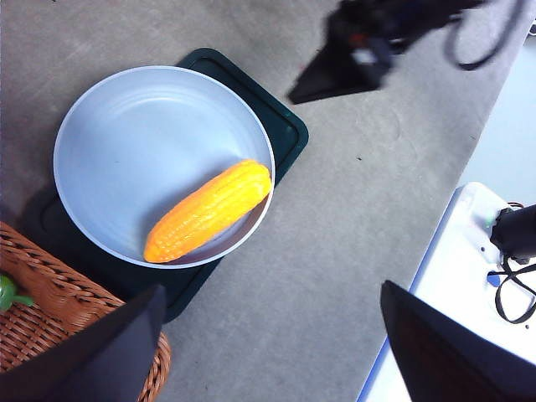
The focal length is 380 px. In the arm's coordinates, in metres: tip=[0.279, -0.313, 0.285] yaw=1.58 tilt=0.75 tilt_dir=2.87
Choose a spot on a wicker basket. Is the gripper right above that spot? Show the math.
Wicker basket: at (41, 293)
Spot straight below the gripper: (208, 326)
Error right in the image ~ -0.134 m
Error up in the image ~ 0.022 m
Image right, in the arm's axes = (cos(yaw), sin(yaw)) = (cos(1.58), sin(1.58)) = (-0.009, 1.000)
Image up, in the arm's axes = (-sin(yaw), cos(yaw)) = (-1.000, -0.009)
Move = error right * image right + error up * image up = -0.134 * (-0.009, 1.000) + 0.022 * (-1.000, -0.009) = (-0.021, -0.134) m
New position = tip + move = (0.279, -0.313) + (-0.021, -0.134) = (0.258, -0.447) m
Distance to move = sqrt((-0.021)**2 + (-0.134)**2) = 0.136 m
Lined up (within 0.02 m)? 0.136 >= 0.02, so no
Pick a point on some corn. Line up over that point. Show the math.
Corn: at (208, 210)
Spot straight below the gripper: (208, 326)
Error right in the image ~ -0.009 m
Error up in the image ~ 0.098 m
Image right, in the arm's axes = (cos(yaw), sin(yaw)) = (cos(1.58), sin(1.58)) = (-0.009, 1.000)
Image up, in the arm's axes = (-sin(yaw), cos(yaw)) = (-1.000, -0.009)
Move = error right * image right + error up * image up = -0.009 * (-0.009, 1.000) + 0.098 * (-1.000, -0.009) = (-0.098, -0.010) m
New position = tip + move = (0.279, -0.313) + (-0.098, -0.010) = (0.181, -0.323) m
Distance to move = sqrt((-0.098)**2 + (-0.010)**2) = 0.099 m
Lined up before moving (within 0.02 m)? 0.099 >= 0.02, so no
